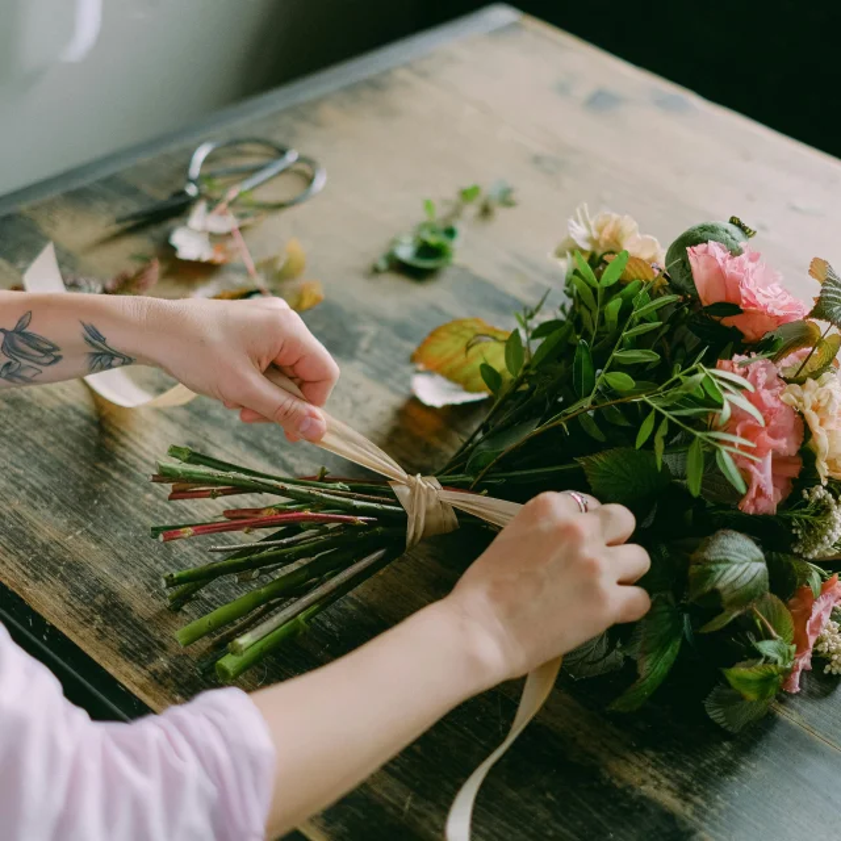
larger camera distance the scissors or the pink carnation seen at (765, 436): The scissors.
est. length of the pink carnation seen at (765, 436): 3.4 inches.
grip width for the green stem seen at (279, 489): 0.3 inches.
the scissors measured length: 6.9 inches.
